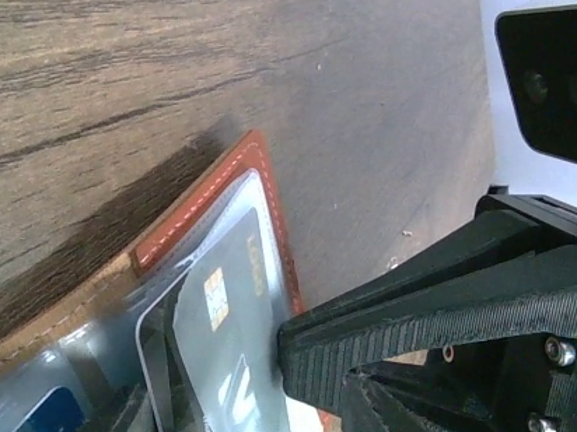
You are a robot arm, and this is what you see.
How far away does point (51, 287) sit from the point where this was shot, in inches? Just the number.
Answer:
3.5
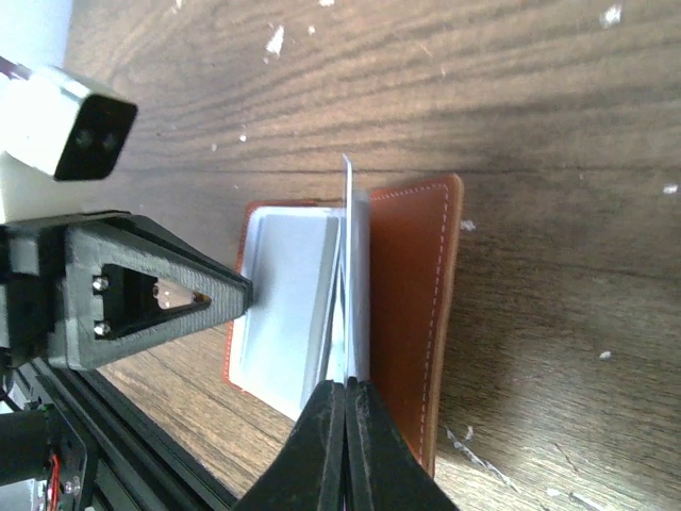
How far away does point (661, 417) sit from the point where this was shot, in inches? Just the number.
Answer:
4.3
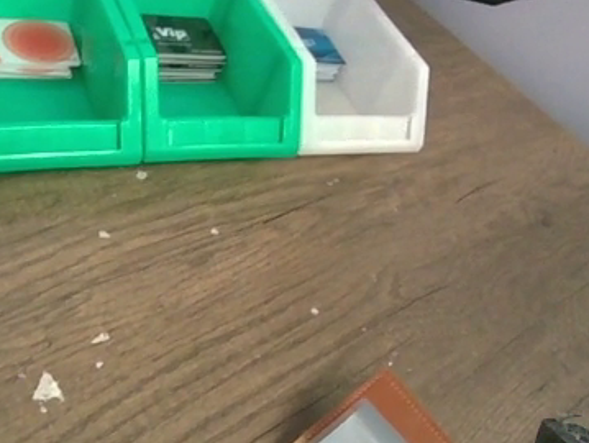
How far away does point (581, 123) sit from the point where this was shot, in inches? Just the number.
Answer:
29.9
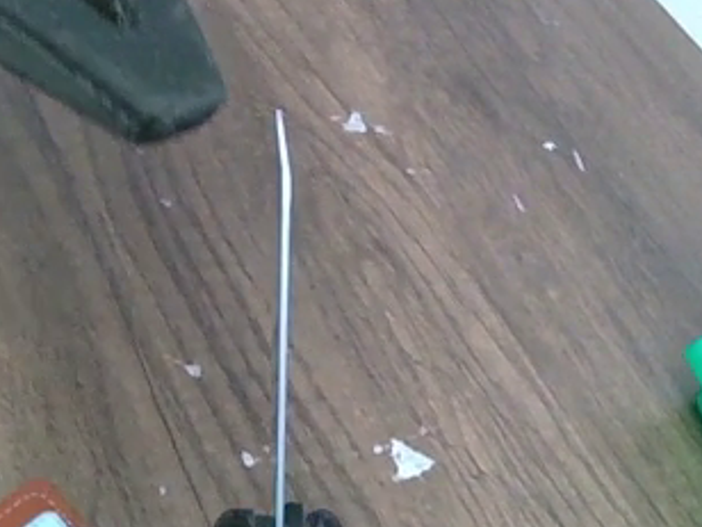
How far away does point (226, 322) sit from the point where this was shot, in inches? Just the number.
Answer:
11.7
